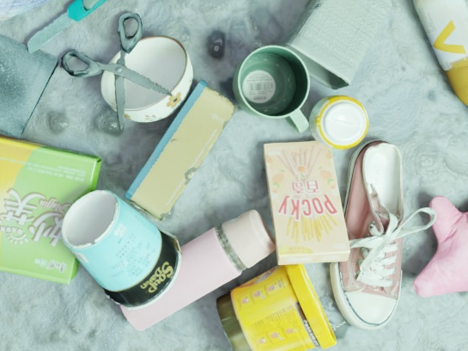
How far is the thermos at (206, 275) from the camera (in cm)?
97.0
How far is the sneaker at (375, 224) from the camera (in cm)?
96.5
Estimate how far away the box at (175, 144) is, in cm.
95.6
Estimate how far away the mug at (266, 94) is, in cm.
94.6
